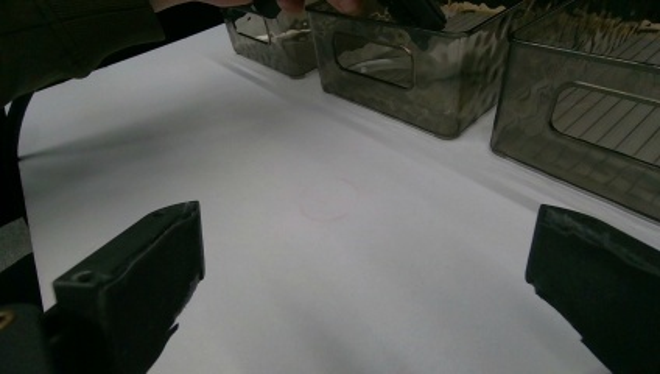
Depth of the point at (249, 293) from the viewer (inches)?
7.1 in.

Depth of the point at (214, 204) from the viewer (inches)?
9.4 in.

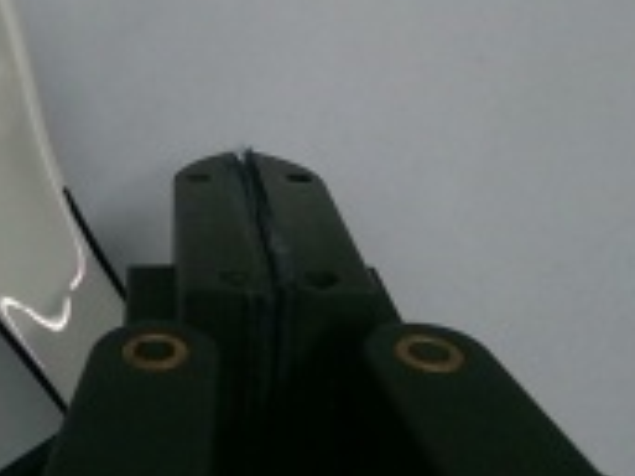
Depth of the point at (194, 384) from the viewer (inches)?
2.6 in.

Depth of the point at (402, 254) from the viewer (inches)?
5.0 in.

